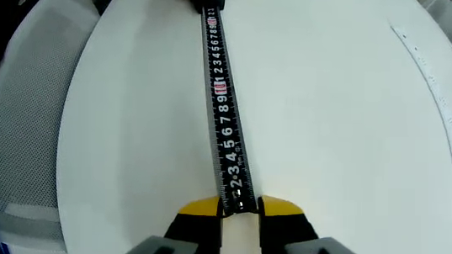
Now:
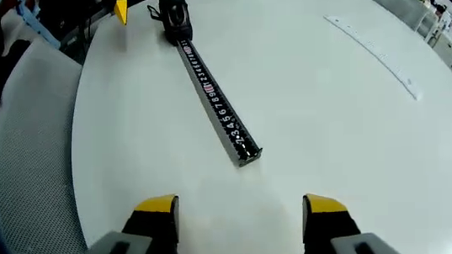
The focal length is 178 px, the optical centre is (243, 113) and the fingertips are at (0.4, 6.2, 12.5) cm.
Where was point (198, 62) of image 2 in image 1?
[219, 43]
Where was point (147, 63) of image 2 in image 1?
[166, 28]
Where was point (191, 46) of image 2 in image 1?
[218, 18]
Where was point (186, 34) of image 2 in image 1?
[216, 0]
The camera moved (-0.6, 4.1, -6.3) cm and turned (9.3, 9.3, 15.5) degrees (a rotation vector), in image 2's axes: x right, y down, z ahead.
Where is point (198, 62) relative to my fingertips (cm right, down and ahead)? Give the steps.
In image 1: (219, 43)
Lens distortion: small
Corrected for the turn = (219, 43) rotated by (-9.3, -9.3, -15.5) degrees = (177, 85)
Parallax in y = 85 - 62 = 23 px
Pixels from centre = 85 - 113 = -28 px
Depth = (focal length * move down - pixels from centre * move ahead) / parallax = (178 * 4.1 - (-28) * (-6.3)) / 23 = (729.8 - 176.4) / 23 = 553.4 / 23 = 24.1 cm
Right of the camera ~ -6.4 cm
Down from the camera ~ -7.3 cm
From the fingertips = (right, down, depth) - fingertips = (-6.4, -7.3, 24.1) - (0.4, 6.2, 12.5) = (-6.8, -13.5, 11.6) cm
Would closing now pinch that exact spot? no
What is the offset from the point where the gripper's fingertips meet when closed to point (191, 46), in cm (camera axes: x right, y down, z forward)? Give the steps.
In image 1: (218, 18)
Lens distortion: noticeable, but triangulation still works here
Corrected for the turn = (218, 18) rotated by (-9.3, -9.3, -15.5) degrees = (170, 62)
Parallax in x = 170 - 191 = -21 px
Pixels from centre = 170 - 243 = -73 px
Depth = (focal length * move right - pixels from centre * move ahead) / parallax = (178 * (-0.6) - (-73) * (-6.3)) / (-21) = (-106.8 - 459.9) / (-21) = -566.7 / (-21) = 27.0 cm
Right of the camera ~ -8.5 cm
Down from the camera ~ -11.1 cm
From the fingertips = (right, down, depth) - fingertips = (-8.5, -11.1, 27.0) - (0.4, 6.2, 12.5) = (-8.9, -17.3, 14.5) cm
Would closing now pinch that exact spot? no
